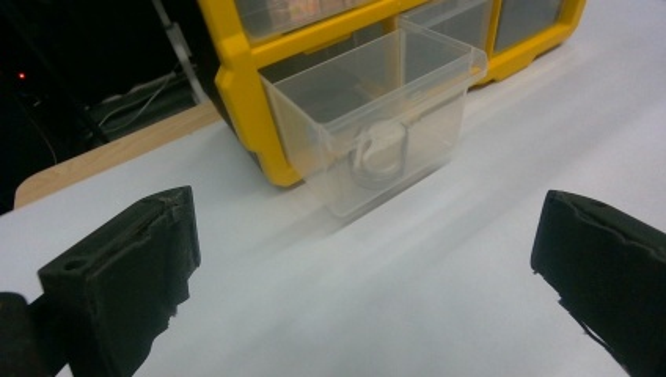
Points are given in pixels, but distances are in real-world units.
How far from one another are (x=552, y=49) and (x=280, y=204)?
0.362m

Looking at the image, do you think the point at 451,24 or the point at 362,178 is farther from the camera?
the point at 451,24

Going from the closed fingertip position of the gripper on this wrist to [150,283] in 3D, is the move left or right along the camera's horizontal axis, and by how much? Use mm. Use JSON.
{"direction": "left", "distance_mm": 46}

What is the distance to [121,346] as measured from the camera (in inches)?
2.39

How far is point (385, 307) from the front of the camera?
8.40 inches

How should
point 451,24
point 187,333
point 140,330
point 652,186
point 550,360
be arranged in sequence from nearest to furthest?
1. point 140,330
2. point 550,360
3. point 187,333
4. point 652,186
5. point 451,24

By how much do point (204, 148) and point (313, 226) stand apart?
6.61 inches

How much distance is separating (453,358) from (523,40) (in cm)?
33.8

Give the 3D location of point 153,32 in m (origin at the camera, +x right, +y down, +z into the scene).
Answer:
(-0.826, -0.719, 1.552)

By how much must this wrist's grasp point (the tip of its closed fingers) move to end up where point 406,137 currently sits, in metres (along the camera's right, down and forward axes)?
(0.037, -0.040, 0.104)

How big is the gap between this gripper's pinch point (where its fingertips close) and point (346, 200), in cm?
11.3

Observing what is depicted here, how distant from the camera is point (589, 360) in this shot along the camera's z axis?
0.177 m

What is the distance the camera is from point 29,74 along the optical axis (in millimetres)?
1239

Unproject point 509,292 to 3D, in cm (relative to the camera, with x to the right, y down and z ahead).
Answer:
(10.8, 6.4, 20.8)

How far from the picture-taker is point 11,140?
1.060 metres

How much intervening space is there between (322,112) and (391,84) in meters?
0.067

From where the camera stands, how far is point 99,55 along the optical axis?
149.9 centimetres

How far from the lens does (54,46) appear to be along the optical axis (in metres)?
1.399

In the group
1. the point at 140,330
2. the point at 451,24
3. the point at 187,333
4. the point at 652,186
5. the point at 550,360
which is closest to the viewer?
the point at 140,330

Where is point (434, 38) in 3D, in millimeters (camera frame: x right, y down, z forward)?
(70, -104, 235)

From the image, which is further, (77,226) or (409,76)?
(77,226)

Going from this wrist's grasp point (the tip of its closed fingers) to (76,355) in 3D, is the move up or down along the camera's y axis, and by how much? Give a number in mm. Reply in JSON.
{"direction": "down", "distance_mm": 21}

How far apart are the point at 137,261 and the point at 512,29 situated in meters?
0.398

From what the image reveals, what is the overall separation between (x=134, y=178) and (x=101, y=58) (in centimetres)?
154.5

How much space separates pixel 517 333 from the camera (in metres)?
0.191

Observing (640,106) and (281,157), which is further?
(640,106)

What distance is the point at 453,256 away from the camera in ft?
0.757
